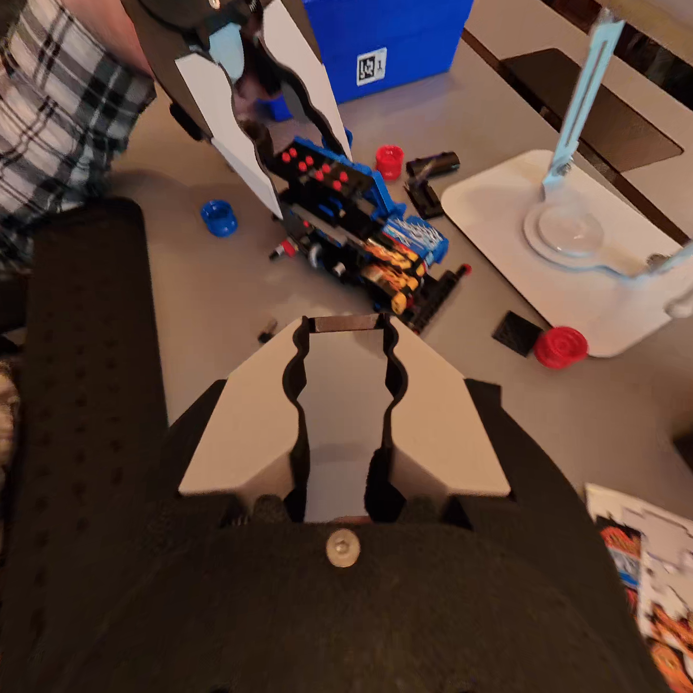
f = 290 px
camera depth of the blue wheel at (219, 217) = 0.306 m
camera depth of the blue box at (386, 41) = 0.349 m
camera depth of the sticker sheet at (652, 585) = 0.183 m
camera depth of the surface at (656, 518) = 0.197 m
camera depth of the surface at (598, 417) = 0.227 m
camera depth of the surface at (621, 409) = 0.229 m
